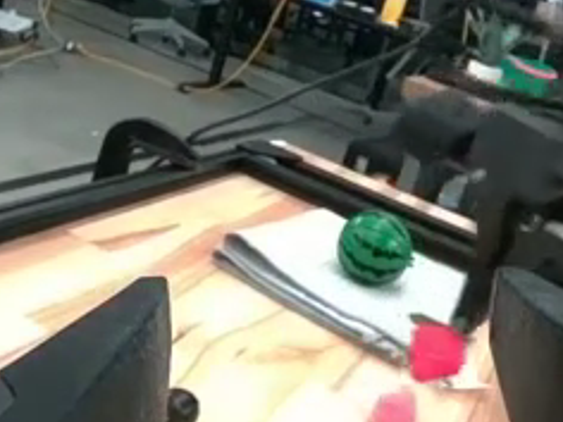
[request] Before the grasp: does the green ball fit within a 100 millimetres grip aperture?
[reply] yes
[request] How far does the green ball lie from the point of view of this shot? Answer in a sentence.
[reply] The camera's distance to the green ball comes out to 621 millimetres.
